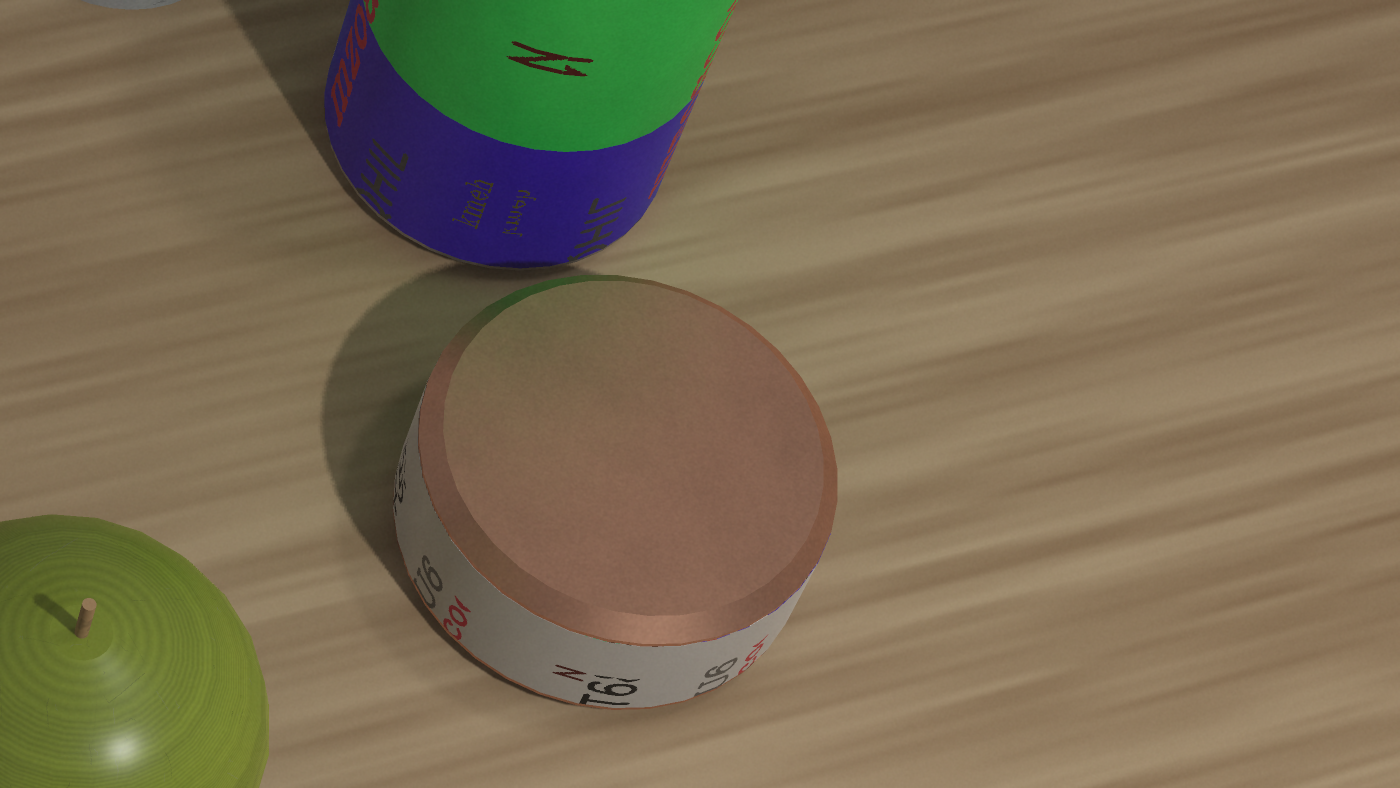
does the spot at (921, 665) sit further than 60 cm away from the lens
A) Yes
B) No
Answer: A)
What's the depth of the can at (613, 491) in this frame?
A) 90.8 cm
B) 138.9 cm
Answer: A)
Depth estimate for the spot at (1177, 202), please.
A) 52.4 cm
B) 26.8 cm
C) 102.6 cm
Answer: C)
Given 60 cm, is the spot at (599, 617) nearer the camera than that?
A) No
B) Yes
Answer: A)
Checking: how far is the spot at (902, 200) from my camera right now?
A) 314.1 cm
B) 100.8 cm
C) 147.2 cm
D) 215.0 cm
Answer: B)
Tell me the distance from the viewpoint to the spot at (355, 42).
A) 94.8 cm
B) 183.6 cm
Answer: A)
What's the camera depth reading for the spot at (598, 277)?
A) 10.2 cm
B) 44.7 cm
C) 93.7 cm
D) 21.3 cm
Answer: C)
